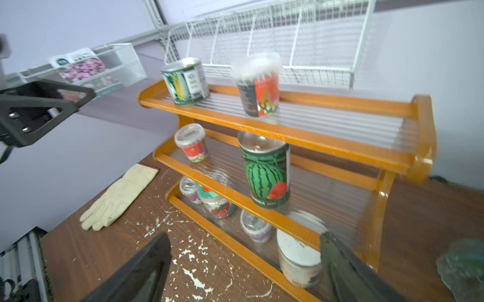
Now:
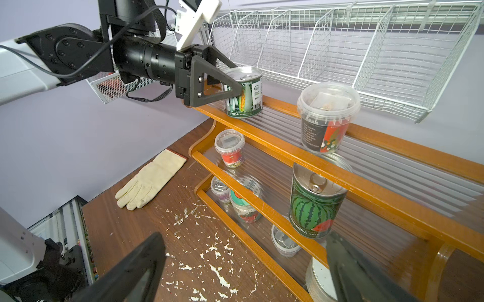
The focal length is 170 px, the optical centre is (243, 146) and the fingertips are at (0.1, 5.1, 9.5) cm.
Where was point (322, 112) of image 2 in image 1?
[248, 73]
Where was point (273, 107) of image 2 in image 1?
[222, 92]
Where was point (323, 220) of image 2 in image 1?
[273, 183]
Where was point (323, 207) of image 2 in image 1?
[267, 167]
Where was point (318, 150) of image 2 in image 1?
[258, 115]
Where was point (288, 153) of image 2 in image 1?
[231, 123]
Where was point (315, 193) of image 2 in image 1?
[256, 152]
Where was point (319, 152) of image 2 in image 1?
[259, 117]
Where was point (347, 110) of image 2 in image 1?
[268, 66]
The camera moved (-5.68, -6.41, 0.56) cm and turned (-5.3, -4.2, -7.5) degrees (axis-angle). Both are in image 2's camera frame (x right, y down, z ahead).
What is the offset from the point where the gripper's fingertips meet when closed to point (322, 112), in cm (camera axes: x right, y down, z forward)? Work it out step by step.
Match in image 1: (248, 73)
Lens distortion: small
With the camera's turn undone = (248, 73) rotated by (5.3, 4.2, 7.5) degrees = (272, 55)
Shift in y = 55 - 112 = -57 px
Pixels from centre = 55 - 146 = -91 px
Depth = (focal length · move down - pixels from centre · move ahead) / shift = (170 · (-6.41) - (-91) · 0.56) / (-57) = (-1089.7 - (-50.96)) / (-57) = -1038.74 / (-57) = 18.2 cm
Right of the camera ≈ 8.5 cm
Down from the camera ≈ -3.4 cm
From the fingertips = (right, down, depth) - fingertips = (8.5, -3.4, 18.2) - (0.1, 5.1, 9.5) = (8.4, -8.5, 8.7) cm
Between the fingers? no
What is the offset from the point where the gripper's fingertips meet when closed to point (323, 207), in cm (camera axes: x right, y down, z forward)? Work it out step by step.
Match in image 1: (267, 167)
Lens distortion: small
With the camera's turn undone = (267, 167) rotated by (5.3, 4.2, 7.5) degrees = (278, 155)
Shift in y = 155 - 207 = -52 px
Pixels from centre = 155 - 146 = 9 px
Depth = (focal length · move down - pixels from centre · move ahead) / shift = (170 · (-6.41) - 9 · 0.56) / (-52) = (-1089.7 - 5.04) / (-52) = -1094.74 / (-52) = 21.1 cm
Right of the camera ≈ 10.0 cm
Down from the camera ≈ 7.1 cm
From the fingertips = (right, down, depth) - fingertips = (10.0, 7.1, 21.1) - (0.1, 5.1, 9.5) = (9.9, 2.0, 11.6) cm
Between the fingers? no
